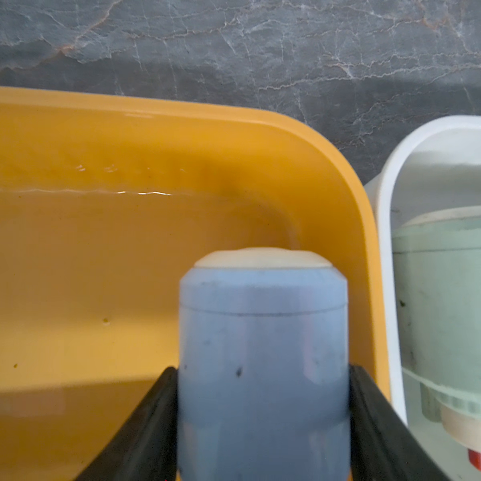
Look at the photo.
Q1. left or right of the gripper, the yellow box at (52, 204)? Reply in plain English.
A1. Relative to the end effector, the yellow box falls on the left.

Q2. Looking down the gripper's axis, how far ahead of the tips is the yellow box? Reply in plain English.
A2. Ignoring sideways offset, the yellow box is ahead of the fingertips along the gripper's axis by 7.4 centimeters.

Q3. Which direction, up or down in its own view, must the hand go to point right at the yellow box? Reply in plain English.
A3. To point right at the yellow box, the image-frame shift for the gripper is up.

